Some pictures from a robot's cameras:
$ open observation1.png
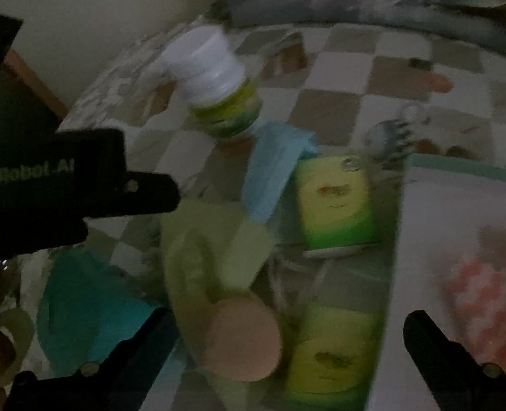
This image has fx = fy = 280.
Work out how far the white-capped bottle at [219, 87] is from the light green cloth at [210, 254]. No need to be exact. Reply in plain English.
Somewhere around 12 centimetres.
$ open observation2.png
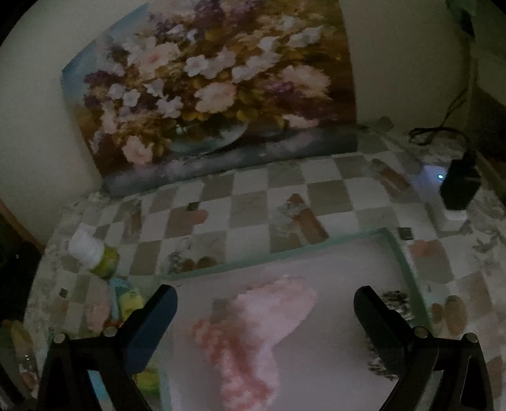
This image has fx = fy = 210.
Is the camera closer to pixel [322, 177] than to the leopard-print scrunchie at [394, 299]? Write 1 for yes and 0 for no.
0
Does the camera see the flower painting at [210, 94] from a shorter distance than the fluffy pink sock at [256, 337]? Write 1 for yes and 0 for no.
0
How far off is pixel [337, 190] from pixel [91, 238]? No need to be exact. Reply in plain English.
It's about 39 centimetres.
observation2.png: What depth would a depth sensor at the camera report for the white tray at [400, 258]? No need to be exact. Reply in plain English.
I'd estimate 19 centimetres.
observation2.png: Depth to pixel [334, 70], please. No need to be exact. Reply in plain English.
The depth is 28 centimetres.
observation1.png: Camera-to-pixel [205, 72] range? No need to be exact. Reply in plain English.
18 centimetres from the camera.
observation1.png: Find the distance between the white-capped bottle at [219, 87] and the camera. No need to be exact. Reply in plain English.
That's 19 centimetres.
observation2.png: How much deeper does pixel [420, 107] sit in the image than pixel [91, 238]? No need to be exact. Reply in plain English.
By about 7 centimetres.
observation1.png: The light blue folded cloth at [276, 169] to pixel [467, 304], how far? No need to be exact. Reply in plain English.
Somewhere around 14 centimetres.
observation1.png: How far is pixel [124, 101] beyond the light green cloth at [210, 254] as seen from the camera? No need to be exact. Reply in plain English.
16 centimetres, approximately.
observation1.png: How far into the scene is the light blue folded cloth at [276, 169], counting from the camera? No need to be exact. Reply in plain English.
Close to 17 centimetres.
